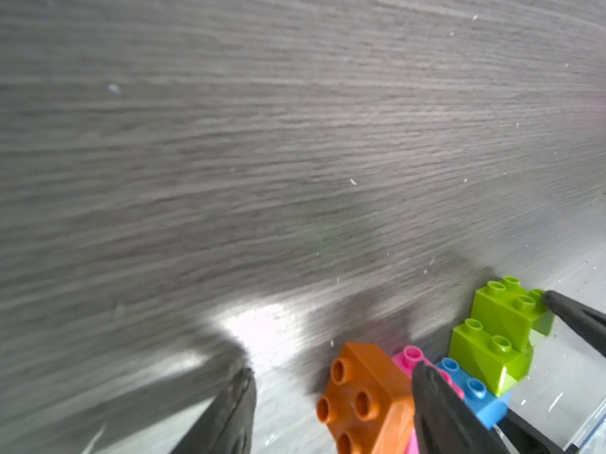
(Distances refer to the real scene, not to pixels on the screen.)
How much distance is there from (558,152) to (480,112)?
0.09 m

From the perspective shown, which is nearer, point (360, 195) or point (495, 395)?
point (360, 195)

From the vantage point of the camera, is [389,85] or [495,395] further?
[495,395]

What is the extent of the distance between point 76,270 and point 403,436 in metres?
0.11

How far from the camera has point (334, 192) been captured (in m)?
0.10

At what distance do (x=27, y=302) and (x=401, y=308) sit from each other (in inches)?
4.98

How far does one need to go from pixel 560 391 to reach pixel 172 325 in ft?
1.42

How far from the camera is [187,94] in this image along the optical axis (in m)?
0.07

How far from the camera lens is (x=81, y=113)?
65 millimetres

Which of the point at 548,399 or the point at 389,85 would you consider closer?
the point at 389,85

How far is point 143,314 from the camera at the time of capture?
8.1cm

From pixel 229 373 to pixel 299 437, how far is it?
51mm

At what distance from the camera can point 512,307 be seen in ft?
0.46

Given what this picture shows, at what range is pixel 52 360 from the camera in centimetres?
7.5

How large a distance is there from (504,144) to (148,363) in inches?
6.65

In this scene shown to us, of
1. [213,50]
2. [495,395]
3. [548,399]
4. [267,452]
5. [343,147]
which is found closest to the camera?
[213,50]

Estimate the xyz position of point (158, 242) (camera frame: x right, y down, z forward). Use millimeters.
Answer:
(-37, 4, 78)

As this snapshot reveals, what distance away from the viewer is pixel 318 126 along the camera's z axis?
3.46 inches

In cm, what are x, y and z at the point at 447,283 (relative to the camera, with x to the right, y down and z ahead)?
(7.7, 2.8, 14.2)

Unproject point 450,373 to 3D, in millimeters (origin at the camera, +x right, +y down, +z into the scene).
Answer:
(80, 75, 146)

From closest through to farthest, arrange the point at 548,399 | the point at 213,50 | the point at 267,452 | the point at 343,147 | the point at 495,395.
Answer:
1. the point at 213,50
2. the point at 343,147
3. the point at 267,452
4. the point at 495,395
5. the point at 548,399

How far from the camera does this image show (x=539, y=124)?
0.464ft

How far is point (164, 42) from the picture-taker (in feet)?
0.22
